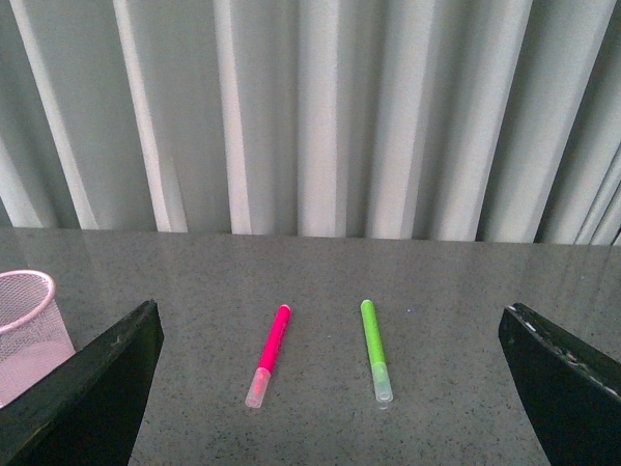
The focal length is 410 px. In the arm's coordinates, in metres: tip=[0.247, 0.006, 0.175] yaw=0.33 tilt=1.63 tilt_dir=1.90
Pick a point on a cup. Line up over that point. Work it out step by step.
Cup: pixel (8, 333)
Spot straight below the gripper: below the picture
Gap right in the picture ≈ -0.239 m
Gap up in the picture ≈ 0.173 m
Picture right, in the arm's axes = (cos(yaw), sin(yaw)) = (cos(0.33), sin(0.33)) = (0.946, 0.324)
Picture up, in the arm's axes = (-sin(yaw), cos(yaw)) = (-0.324, 0.946)
Move = gap right × picture right + gap up × picture up = -0.239 × (0.946, 0.324) + 0.173 × (-0.324, 0.946) = (-0.282, 0.086) m
Target = tip + move = (0.247, 0.006) + (-0.282, 0.086) = (-0.035, 0.092) m
Length of the move = √((-0.282)² + 0.086²) = 0.295 m
Lined up before the move (within 0.02 m)? 0.295 ≥ 0.02, so no
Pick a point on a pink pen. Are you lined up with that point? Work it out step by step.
Pink pen: pixel (271, 355)
Spot straight below the gripper: below the picture
Gap right in the picture ≈ -0.035 m
Gap up in the picture ≈ 0.239 m
Picture right, in the arm's axes = (cos(yaw), sin(yaw)) = (cos(0.33), sin(0.33)) = (0.946, 0.324)
Picture up, in the arm's axes = (-sin(yaw), cos(yaw)) = (-0.324, 0.946)
Move = gap right × picture right + gap up × picture up = -0.035 × (0.946, 0.324) + 0.239 × (-0.324, 0.946) = (-0.111, 0.215) m
Target = tip + move = (0.247, 0.006) + (-0.111, 0.215) = (0.136, 0.221) m
Length of the move = √((-0.111)² + 0.215²) = 0.242 m
Lined up (within 0.02 m)? 0.242 ≥ 0.02, so no
